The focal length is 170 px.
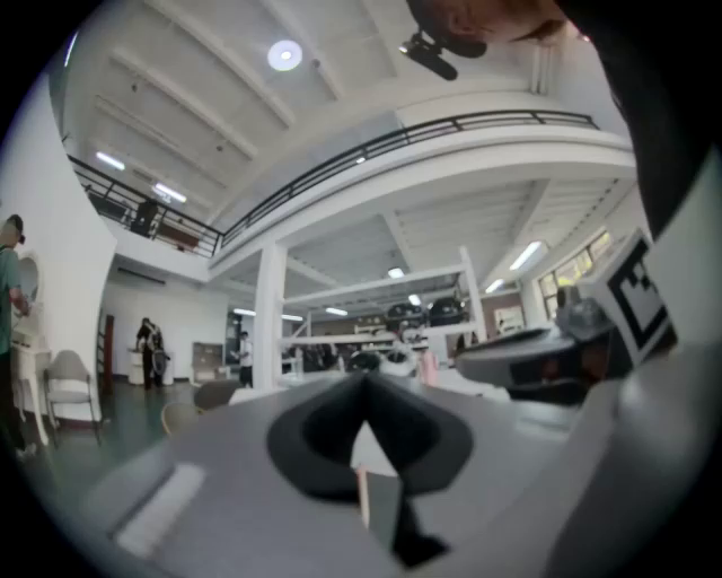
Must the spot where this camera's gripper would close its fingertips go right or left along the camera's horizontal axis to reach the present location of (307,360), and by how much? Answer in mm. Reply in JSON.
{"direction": "left", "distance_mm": 668}

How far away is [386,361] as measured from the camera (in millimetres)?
1307

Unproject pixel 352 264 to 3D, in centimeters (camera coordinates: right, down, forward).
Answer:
(-18.3, -45.6, 326.2)

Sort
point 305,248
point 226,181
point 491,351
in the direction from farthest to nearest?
1. point 226,181
2. point 305,248
3. point 491,351

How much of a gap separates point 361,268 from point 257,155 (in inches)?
173.54

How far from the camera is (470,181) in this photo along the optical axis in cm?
119.9

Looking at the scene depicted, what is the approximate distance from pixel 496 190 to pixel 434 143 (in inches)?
41.17

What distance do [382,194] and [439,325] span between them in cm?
119.7

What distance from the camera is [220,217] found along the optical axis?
4.044 m

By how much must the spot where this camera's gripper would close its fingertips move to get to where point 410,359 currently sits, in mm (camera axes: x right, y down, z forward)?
(387, 535, 1194)

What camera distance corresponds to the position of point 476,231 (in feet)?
7.641

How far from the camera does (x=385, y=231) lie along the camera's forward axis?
2.355 meters

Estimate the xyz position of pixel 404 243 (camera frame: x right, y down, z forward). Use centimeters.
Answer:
(59.5, -63.0, 229.3)

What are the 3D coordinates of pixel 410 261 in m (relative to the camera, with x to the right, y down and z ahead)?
(0.812, -0.453, 2.778)

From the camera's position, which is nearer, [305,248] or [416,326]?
[416,326]

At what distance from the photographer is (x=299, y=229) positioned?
1.767 metres

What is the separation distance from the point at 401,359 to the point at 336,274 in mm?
2659

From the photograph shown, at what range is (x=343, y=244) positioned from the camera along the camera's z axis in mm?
2585

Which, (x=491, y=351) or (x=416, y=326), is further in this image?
(x=416, y=326)

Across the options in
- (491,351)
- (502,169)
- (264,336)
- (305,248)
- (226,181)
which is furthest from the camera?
(226,181)

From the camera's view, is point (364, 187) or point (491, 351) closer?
point (491, 351)

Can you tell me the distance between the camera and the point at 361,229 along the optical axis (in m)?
2.287

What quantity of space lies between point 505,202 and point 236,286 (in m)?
5.279

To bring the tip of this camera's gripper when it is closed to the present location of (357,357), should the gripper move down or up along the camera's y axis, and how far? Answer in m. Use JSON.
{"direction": "down", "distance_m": 0.560}

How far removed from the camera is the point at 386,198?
1428mm

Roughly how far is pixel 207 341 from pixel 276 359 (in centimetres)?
339.1

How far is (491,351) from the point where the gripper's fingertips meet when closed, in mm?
99
